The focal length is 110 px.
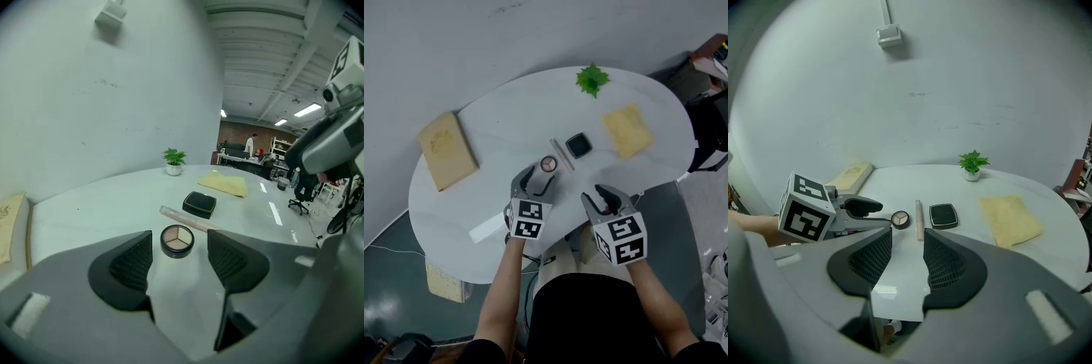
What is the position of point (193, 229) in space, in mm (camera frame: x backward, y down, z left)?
(-182, 85, -21)

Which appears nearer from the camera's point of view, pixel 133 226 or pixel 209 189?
pixel 133 226

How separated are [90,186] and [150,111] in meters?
0.385

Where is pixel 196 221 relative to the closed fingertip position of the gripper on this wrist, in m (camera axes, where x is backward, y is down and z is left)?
(-0.075, 0.018, -0.019)

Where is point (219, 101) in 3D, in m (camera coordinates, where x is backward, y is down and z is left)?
(-1.395, -1.250, -0.584)

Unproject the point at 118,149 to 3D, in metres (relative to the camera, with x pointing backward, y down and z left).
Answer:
(-0.345, -0.117, 0.229)

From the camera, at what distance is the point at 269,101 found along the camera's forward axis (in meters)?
2.458

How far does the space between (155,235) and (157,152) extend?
453 millimetres

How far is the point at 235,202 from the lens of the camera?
0.279 meters

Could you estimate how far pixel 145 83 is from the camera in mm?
337

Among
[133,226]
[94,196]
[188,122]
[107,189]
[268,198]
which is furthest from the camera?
[188,122]

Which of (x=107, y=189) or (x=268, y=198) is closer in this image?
(x=107, y=189)

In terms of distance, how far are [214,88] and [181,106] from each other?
3.083 ft

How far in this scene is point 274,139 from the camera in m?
3.742

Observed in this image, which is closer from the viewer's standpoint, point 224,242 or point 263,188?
point 224,242

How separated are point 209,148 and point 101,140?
4.617 ft

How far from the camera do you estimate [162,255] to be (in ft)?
0.433

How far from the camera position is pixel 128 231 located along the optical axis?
0.520ft

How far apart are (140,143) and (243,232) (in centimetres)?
46.7

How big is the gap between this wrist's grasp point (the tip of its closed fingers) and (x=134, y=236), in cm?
5.8

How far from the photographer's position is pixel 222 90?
1.399 m

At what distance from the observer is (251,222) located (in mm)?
206

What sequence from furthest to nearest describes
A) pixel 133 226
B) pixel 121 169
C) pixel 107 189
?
1. pixel 121 169
2. pixel 107 189
3. pixel 133 226

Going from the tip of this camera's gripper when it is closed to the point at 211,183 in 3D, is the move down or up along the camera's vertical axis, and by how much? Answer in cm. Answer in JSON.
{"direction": "up", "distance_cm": 4.6}

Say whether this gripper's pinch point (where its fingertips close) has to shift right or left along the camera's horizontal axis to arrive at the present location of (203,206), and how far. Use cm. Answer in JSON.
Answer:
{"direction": "right", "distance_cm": 3.8}

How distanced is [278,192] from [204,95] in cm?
105.1

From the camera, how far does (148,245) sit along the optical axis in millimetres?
82
